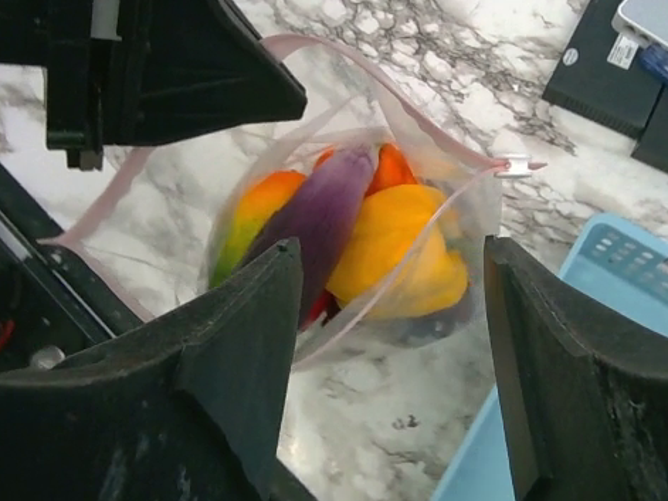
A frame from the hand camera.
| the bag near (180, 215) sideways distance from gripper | left by 0.219 m |
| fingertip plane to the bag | 0.235 m |
